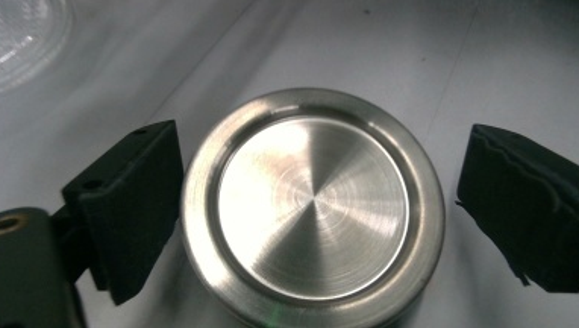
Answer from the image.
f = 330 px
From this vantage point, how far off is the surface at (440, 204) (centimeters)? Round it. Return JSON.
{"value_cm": 9}
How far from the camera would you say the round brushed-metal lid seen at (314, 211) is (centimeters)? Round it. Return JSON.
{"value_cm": 9}
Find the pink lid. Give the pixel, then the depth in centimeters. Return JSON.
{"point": null, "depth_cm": null}
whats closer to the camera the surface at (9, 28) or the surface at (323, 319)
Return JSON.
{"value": "surface at (323, 319)"}
